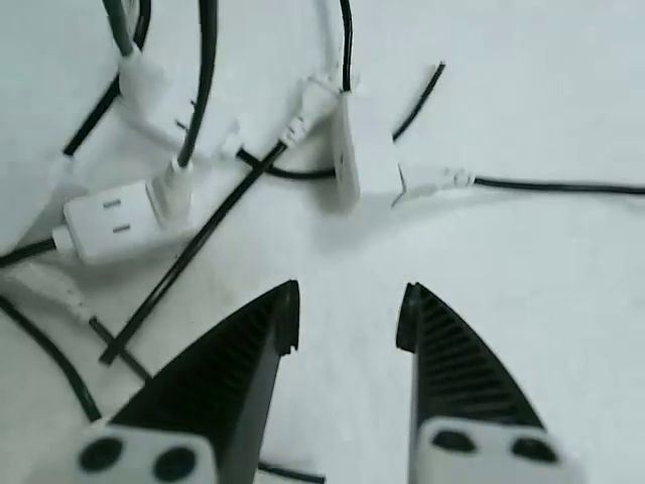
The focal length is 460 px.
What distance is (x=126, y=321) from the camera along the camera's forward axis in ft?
0.691

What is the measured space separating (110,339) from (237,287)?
2.35 inches

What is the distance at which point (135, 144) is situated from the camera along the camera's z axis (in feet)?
0.730

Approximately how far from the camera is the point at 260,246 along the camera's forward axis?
217 millimetres

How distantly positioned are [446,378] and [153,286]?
0.157 m

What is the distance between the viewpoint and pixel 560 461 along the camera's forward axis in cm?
7.1

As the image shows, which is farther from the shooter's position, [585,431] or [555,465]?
[585,431]

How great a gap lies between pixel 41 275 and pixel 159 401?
157mm

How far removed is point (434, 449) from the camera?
7.4 centimetres

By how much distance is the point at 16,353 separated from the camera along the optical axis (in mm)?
206

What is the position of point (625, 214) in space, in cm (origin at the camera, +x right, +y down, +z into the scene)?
(15.0, -1.0, 22.4)

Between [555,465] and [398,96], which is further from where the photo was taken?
[398,96]

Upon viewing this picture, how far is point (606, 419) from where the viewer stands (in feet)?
0.691

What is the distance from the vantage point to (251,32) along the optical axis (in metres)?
0.232

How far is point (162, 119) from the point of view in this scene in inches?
8.10

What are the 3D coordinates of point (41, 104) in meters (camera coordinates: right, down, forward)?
(-0.134, -0.064, 0.224)

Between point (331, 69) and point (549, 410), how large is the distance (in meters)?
0.192

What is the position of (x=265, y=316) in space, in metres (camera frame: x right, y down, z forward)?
(-0.014, 0.021, 0.120)

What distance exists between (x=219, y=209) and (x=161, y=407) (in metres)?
0.137

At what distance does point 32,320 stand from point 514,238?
0.228m
